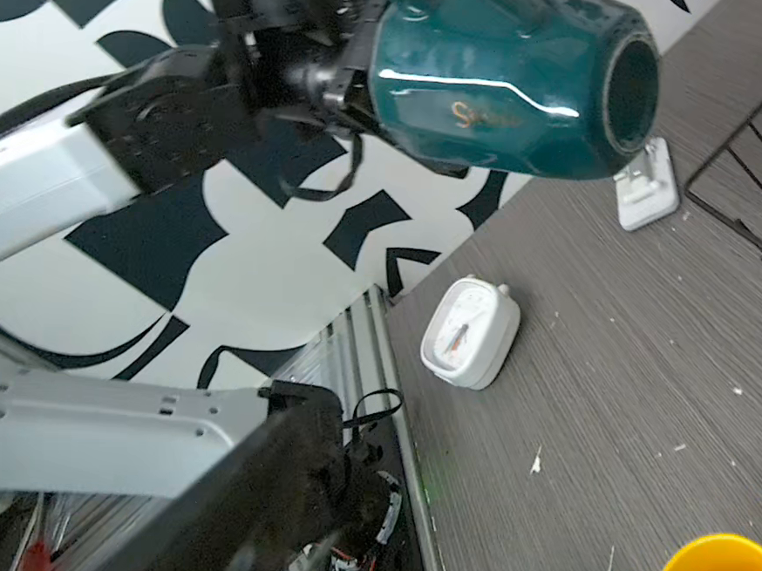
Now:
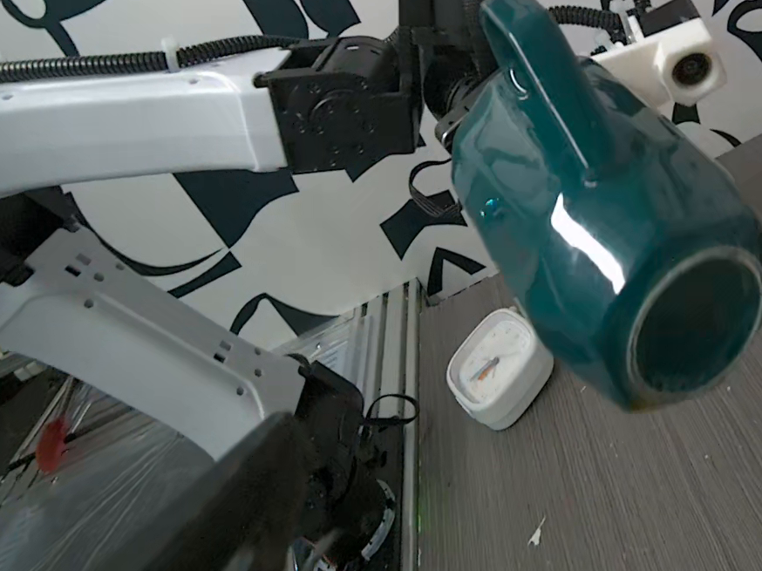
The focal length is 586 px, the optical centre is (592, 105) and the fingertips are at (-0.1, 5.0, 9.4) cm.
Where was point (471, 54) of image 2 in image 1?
[306, 30]
